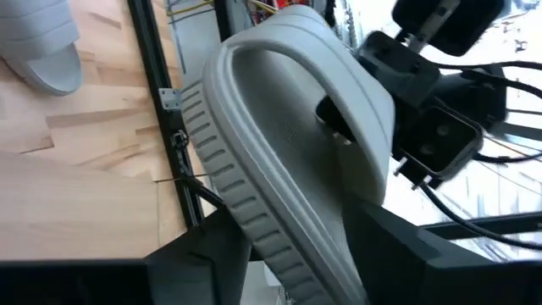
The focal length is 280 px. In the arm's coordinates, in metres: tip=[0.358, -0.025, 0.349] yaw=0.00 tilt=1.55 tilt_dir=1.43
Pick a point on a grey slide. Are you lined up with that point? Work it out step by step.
Grey slide: pixel (38, 28)
Going straight down, the gripper lands at: (298, 203)
Offset right in the picture: about -0.096 m
Offset up in the picture: about 0.262 m
Picture right, in the arm's axes = (cos(yaw), sin(yaw)) = (cos(0.00), sin(0.00)) = (1.000, 0.000)
Picture up, in the arm's axes = (-sin(yaw), cos(yaw)) = (0.000, 1.000)
Move = offset right * picture right + offset up * picture up = -0.096 * (1.000, 0.000) + 0.262 * (0.000, 1.000) = (-0.096, 0.262) m
Target = tip + move = (0.358, -0.025) + (-0.096, 0.262) = (0.262, 0.237) m
Distance to move = sqrt((-0.096)^2 + 0.262^2) = 0.279 m
Lined up (within 0.02 m)? 0.279 >= 0.02, so no
